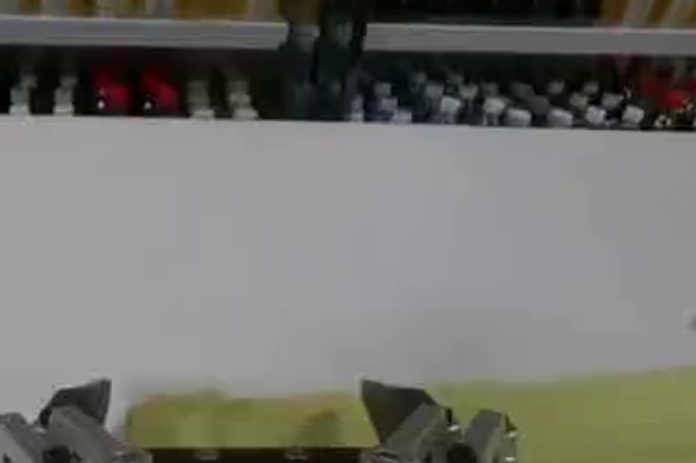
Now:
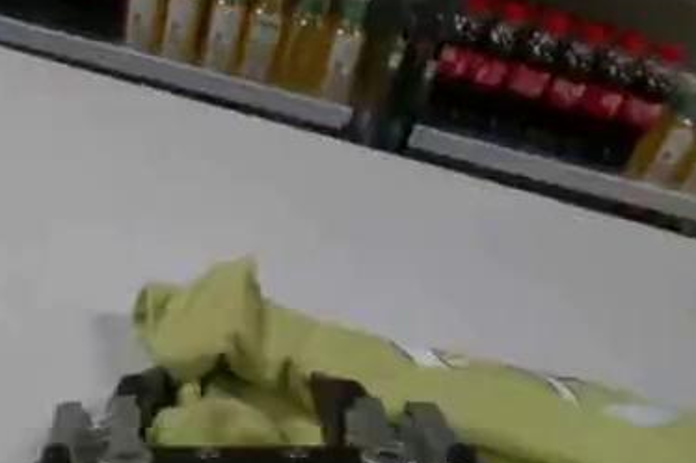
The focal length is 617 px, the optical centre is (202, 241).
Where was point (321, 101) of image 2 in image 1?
[247, 22]
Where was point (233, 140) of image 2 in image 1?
[177, 186]
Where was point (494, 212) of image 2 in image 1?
[547, 193]
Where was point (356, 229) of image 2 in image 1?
[407, 333]
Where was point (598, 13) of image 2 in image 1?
out of view
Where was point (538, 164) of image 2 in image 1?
[508, 36]
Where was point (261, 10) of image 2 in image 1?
out of view
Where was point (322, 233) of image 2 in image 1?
[368, 372]
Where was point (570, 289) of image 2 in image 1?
out of view
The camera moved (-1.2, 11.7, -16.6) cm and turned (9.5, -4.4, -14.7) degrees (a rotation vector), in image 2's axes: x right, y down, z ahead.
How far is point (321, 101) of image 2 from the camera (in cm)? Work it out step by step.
Same point in image 1: (247, 22)
Lens distortion: small
Corrected for the turn = (247, 22) rotated by (-9.5, 4.4, 14.7) degrees = (332, 153)
Parallax in y = 153 - 101 = 52 px
Pixels from centre = 153 - 241 = -88 px
Depth = (focal length * move down - pixels from centre * move ahead) / parallax = (617 * 11.7 - (-88) * (-16.6)) / 52 = (7218.9 - 1460.8) / 52 = 5758.1 / 52 = 110.7 cm
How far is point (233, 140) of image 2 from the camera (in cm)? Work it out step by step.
Same point in image 1: (177, 186)
Lens distortion: small
Corrected for the turn = (177, 186) rotated by (-9.5, 4.4, 14.7) degrees = (226, 289)
Parallax in y = 289 - 140 = 149 px
Pixels from centre = 289 - 241 = 48 px
Depth = (focal length * move down - pixels from centre * move ahead) / parallax = (617 * 11.7 - 48 * (-16.6)) / 149 = (7218.9 - (-796.8)) / 149 = 8015.7 / 149 = 53.8 cm
